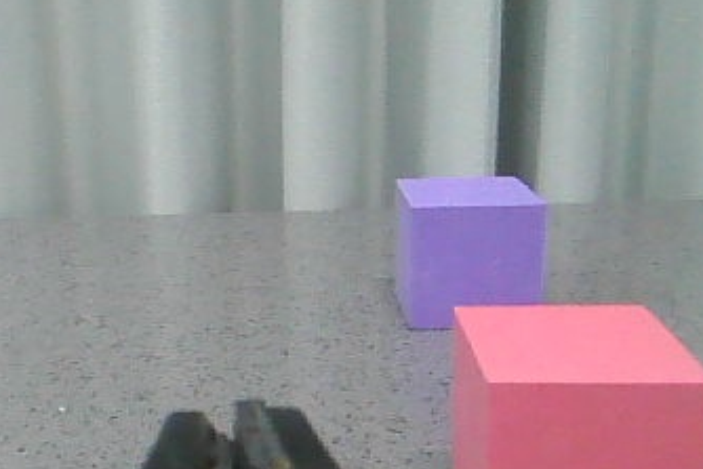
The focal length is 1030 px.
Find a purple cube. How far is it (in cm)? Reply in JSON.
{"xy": [472, 232], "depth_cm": 47.2}
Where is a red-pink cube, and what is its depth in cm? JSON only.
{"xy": [579, 400], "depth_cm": 27.7}
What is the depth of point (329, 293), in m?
0.542
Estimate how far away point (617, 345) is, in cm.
29.9
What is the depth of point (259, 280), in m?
0.566
